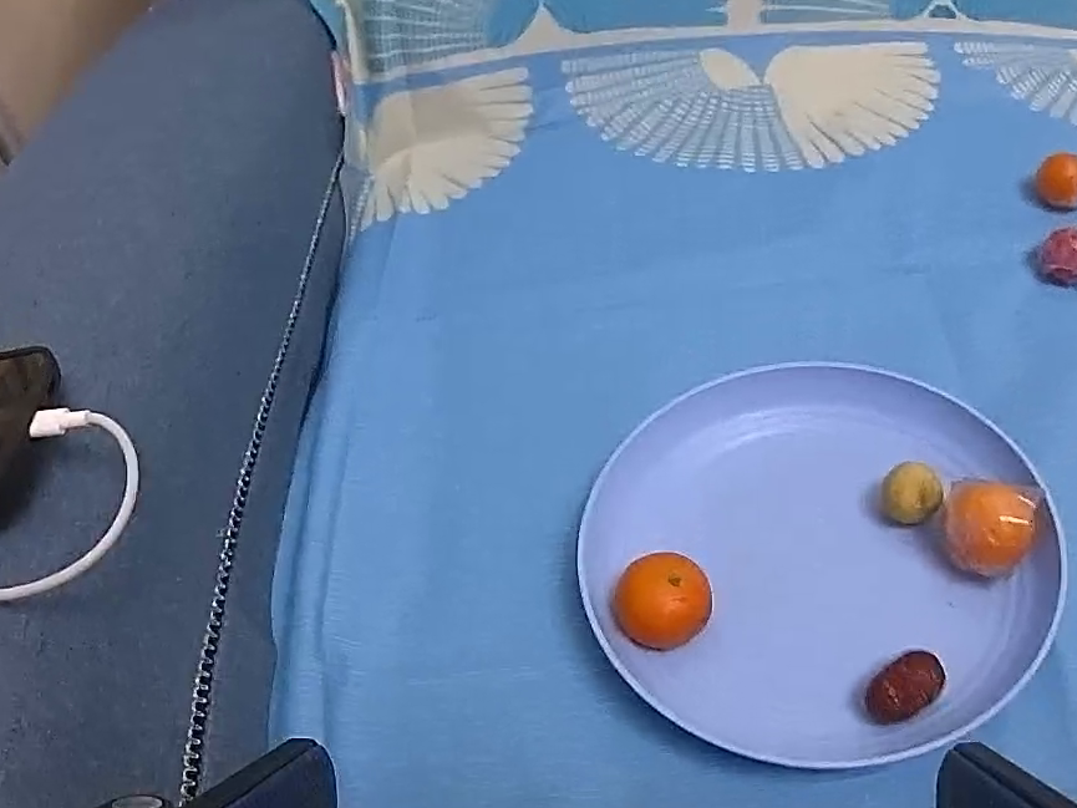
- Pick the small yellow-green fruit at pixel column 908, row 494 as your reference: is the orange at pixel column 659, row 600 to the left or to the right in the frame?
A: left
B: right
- A
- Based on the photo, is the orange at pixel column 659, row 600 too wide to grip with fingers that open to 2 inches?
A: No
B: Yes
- A
